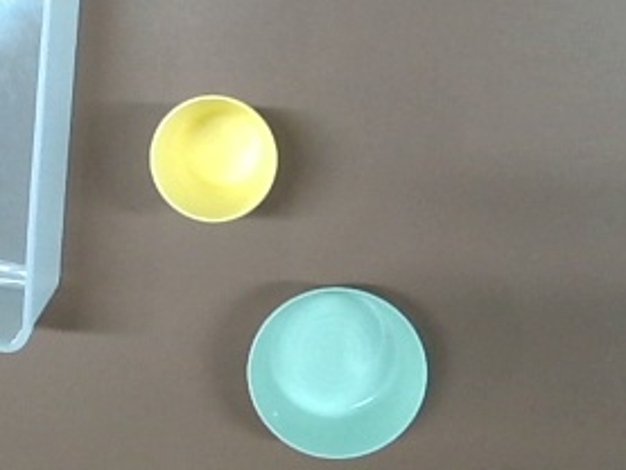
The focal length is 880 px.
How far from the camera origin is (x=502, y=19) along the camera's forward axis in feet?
1.956

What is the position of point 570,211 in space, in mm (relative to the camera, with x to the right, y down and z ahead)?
(180, -17, 622)

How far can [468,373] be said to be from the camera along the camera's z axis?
642mm

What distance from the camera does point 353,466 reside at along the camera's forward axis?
2.145ft

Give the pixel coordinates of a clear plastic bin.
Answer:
(62, 68)

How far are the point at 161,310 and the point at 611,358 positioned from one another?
325 millimetres

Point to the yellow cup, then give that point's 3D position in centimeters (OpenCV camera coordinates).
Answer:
(215, 157), at (-6.8, -5.4, 60.4)

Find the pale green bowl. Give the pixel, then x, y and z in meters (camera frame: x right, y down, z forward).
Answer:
(335, 371), at (0.016, 0.098, 0.637)

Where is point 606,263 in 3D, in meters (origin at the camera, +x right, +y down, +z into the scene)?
(0.207, 0.019, 0.629)

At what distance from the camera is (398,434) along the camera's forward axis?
24.49 inches

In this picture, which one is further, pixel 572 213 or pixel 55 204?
pixel 572 213

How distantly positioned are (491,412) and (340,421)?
11.1 cm

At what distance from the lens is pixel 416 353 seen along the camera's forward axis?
2.053 ft

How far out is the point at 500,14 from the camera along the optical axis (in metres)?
0.595

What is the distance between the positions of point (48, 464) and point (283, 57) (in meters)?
0.344

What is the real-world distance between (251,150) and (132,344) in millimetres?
166

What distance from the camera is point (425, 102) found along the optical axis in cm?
60.5

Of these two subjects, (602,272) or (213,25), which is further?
(602,272)

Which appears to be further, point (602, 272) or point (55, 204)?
point (602, 272)

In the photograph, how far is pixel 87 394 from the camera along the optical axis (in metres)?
0.638
